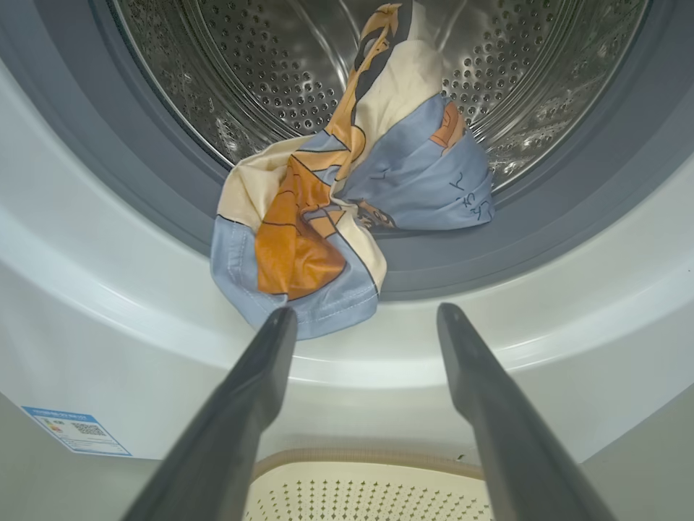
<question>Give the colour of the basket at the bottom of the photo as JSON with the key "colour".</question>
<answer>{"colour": "cream"}</answer>
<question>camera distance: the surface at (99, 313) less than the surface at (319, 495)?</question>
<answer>yes</answer>
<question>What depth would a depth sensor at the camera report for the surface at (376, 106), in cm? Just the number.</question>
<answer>22.1</answer>
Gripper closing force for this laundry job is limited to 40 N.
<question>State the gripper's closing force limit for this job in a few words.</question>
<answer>40 N</answer>
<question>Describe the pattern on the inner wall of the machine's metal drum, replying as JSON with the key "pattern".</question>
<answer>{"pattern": "small round holes"}</answer>
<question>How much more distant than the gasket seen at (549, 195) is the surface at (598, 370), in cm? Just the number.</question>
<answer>4.3</answer>
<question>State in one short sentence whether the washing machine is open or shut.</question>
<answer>The washing machine is open.</answer>
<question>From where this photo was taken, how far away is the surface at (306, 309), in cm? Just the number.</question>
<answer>22.0</answer>
